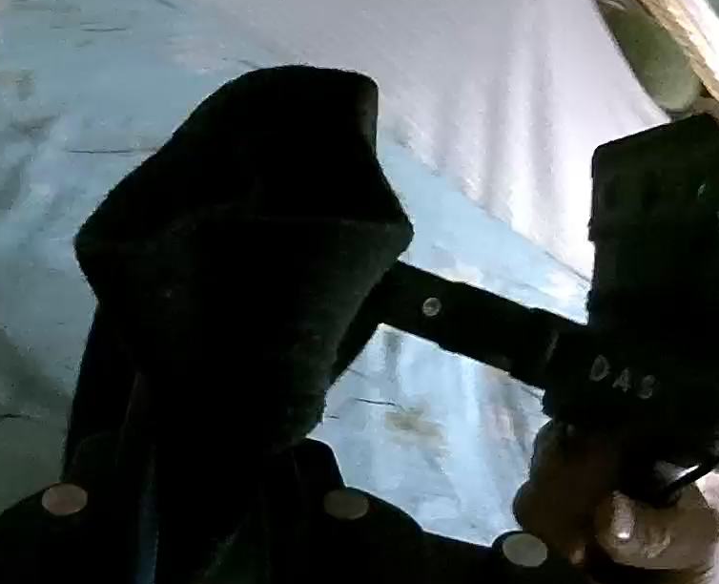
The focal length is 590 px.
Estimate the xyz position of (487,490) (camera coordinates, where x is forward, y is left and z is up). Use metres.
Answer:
(0.514, -0.125, -0.181)

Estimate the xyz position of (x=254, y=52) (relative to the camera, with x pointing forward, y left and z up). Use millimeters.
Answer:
(627, 113, 275)

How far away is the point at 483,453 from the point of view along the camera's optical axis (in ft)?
1.794

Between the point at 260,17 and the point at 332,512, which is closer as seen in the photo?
the point at 332,512

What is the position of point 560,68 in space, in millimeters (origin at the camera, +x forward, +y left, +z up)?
(729, -287, 288)

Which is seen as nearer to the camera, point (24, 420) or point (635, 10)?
point (24, 420)

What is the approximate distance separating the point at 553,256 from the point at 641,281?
74.7 centimetres

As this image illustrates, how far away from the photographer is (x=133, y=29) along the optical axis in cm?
52.2

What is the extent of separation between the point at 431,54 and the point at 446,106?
7.5 centimetres

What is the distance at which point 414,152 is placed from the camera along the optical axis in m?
0.757

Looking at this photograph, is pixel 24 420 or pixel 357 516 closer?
pixel 357 516

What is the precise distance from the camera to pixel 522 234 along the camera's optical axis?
2.847 feet

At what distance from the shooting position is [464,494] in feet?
1.602

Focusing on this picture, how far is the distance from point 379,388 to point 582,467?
0.314 m

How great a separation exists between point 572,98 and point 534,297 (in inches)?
10.97

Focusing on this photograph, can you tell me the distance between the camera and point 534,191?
32.56 inches

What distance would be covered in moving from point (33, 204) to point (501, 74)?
1.918 feet

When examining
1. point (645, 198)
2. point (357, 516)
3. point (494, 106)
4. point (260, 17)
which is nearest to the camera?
point (357, 516)

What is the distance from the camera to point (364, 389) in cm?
47.9

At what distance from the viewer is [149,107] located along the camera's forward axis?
0.485 metres

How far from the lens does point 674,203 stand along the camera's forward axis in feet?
0.573

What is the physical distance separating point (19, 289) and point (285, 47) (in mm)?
458

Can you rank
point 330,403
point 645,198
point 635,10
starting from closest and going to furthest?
point 645,198 → point 330,403 → point 635,10
